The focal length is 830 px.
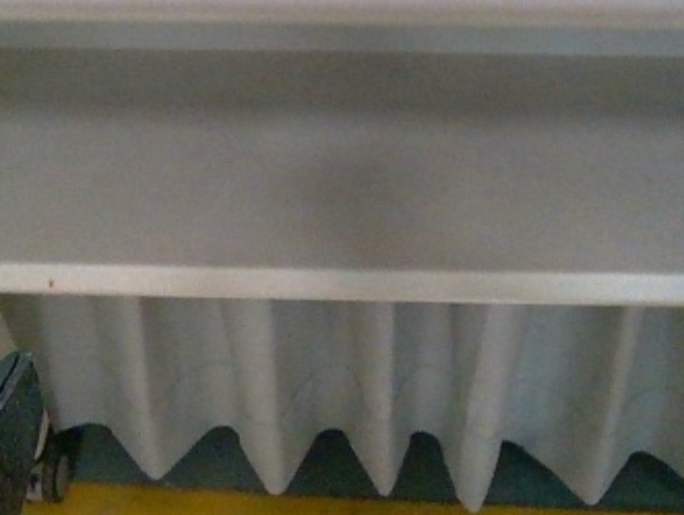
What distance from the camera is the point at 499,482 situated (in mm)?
906

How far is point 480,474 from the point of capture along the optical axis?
86.0 cm

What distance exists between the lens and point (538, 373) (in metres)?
0.87

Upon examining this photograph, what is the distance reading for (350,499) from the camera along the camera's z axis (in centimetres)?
89.6

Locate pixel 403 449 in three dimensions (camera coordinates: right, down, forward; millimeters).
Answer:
(62, 196, 873)

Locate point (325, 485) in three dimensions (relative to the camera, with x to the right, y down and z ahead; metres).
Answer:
(-0.019, 0.241, 0.903)

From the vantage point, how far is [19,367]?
0.306 ft

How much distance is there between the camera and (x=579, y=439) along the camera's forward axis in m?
0.87

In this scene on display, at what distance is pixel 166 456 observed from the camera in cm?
85.9

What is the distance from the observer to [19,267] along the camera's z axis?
0.40m

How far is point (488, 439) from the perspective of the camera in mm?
841

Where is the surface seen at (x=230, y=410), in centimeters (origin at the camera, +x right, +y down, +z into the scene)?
(-11.3, 15.2, 83.8)
